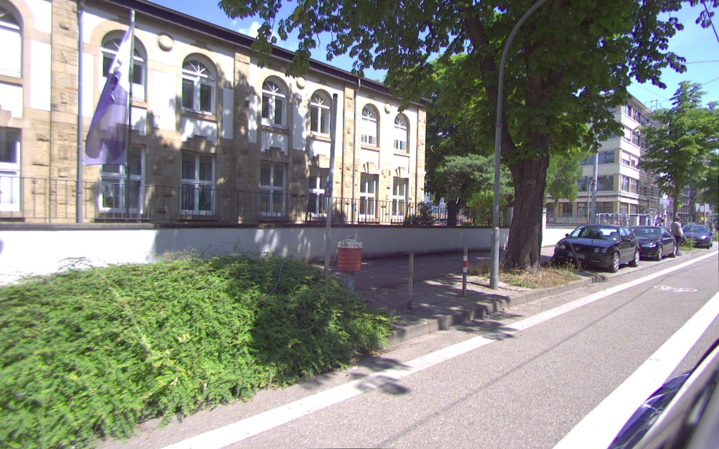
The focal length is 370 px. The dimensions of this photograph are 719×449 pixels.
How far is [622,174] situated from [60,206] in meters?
68.7

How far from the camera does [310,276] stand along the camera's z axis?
319 inches

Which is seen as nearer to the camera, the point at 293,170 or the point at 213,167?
the point at 213,167

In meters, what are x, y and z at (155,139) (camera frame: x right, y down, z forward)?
(-6.88, -2.67, 12.81)

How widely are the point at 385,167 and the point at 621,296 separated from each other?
44.7 feet

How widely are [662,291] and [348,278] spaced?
688cm

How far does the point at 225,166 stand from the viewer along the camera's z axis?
14.4m

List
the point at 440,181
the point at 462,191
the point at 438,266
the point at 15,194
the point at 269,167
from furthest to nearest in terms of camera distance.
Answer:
the point at 440,181 > the point at 462,191 > the point at 269,167 > the point at 15,194 > the point at 438,266

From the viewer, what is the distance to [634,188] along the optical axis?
205 ft

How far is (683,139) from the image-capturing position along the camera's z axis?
19.6 metres

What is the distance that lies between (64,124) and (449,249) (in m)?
13.0

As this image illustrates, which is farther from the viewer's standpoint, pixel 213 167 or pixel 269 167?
pixel 269 167

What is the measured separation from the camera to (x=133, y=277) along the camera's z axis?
368cm

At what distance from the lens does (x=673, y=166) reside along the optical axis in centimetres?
2029

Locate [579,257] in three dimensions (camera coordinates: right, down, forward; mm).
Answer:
(6564, 1059, 10845)

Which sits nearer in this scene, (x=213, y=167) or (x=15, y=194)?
(x=15, y=194)

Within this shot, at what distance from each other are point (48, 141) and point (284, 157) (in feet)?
25.9

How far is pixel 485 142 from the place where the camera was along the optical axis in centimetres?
981

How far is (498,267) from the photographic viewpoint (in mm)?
9062

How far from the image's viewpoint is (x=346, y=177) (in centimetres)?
1818

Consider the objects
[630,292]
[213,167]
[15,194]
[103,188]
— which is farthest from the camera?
[213,167]

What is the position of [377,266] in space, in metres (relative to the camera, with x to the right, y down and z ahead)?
(0.59, 1.16, 9.68)

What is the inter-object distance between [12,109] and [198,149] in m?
5.07
